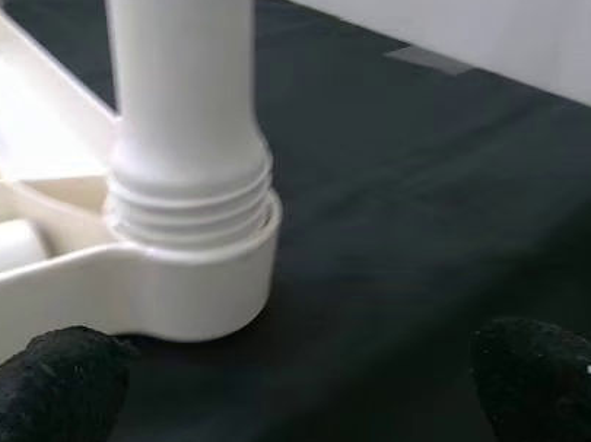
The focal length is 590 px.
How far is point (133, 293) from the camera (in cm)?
20.3
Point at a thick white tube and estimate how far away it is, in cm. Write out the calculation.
Pixel: (190, 164)
Endpoints: (118, 97), (251, 94)
Size in the image = sqrt((251 - 118)^2 + (97 - 94)^2) = 133 px
Physical size ≈ 4.0 cm
Distance from the camera = focal length * physical size / size in the image = 590 * 4.0 / 133 = 17.7 cm
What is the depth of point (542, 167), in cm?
32.4
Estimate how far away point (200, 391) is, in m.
0.20
